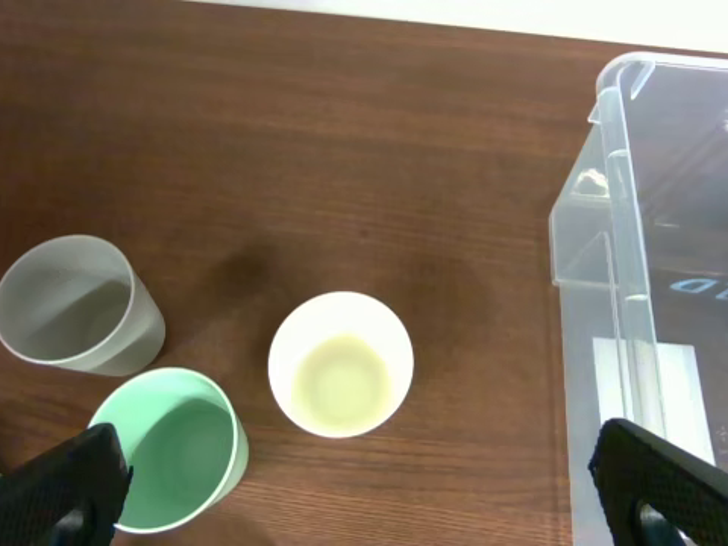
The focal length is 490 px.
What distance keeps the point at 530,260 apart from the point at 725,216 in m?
0.158

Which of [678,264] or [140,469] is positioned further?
[678,264]

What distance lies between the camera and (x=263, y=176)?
412 mm

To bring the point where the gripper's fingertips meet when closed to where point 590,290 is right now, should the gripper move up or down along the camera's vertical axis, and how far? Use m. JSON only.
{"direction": "up", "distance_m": 0.023}

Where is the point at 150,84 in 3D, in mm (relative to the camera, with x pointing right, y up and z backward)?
(-197, 174, -453)

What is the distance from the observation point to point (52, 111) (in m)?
0.439

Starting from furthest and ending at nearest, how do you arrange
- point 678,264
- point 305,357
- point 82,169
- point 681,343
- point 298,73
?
point 298,73
point 82,169
point 678,264
point 681,343
point 305,357

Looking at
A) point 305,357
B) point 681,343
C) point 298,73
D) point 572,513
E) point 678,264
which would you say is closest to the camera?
point 305,357

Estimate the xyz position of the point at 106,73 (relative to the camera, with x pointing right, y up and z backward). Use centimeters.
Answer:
(-24.0, 18.7, -45.8)

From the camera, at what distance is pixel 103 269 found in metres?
0.317

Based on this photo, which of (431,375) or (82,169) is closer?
(431,375)

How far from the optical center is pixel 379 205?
1.316 feet

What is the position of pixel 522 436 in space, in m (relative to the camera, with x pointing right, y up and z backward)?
(0.106, -0.109, -0.329)

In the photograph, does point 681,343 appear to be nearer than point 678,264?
Yes

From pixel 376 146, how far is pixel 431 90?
0.270ft

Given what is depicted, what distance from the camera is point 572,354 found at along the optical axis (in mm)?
351

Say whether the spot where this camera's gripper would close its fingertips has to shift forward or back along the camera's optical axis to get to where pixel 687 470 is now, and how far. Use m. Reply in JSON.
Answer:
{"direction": "back", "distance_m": 0.024}

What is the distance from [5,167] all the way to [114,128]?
0.094m

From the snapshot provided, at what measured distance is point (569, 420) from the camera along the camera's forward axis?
333 millimetres

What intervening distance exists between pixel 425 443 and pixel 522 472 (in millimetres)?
65

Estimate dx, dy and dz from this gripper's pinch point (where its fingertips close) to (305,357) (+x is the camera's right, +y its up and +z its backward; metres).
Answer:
(-0.033, -0.015, -0.191)

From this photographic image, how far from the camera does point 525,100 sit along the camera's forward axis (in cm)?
44.8

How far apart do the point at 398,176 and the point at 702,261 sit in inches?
9.74

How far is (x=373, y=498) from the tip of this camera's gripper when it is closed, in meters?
0.244

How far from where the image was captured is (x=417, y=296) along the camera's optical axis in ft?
1.210

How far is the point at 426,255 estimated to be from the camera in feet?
1.256

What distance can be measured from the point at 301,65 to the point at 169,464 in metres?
0.357
